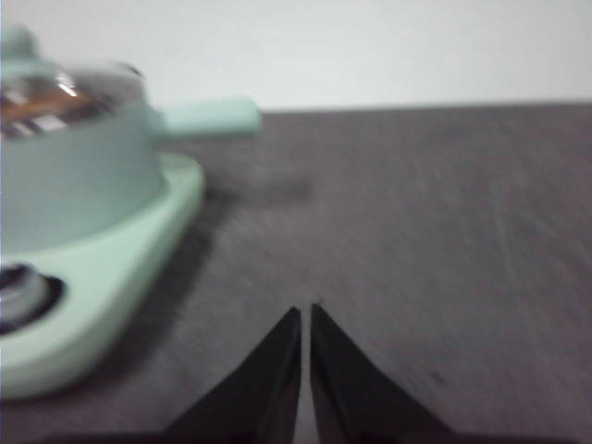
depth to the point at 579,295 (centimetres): 29.9
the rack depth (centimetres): rack not visible
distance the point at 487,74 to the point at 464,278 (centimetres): 46.0
